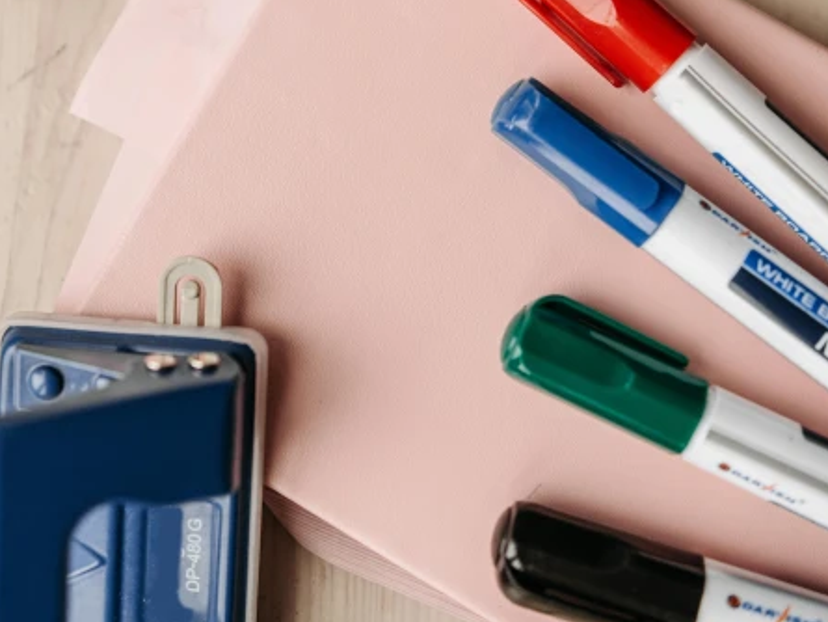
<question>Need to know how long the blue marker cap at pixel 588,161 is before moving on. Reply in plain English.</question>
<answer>Somewhere around 4.6 cm.</answer>
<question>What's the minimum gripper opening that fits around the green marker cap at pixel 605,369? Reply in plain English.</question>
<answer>I'd estimate 2.1 cm.</answer>
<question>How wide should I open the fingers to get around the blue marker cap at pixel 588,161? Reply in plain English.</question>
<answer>My estimate is 1.6 cm.</answer>
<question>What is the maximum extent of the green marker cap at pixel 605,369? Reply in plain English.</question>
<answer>About 4.7 cm.</answer>
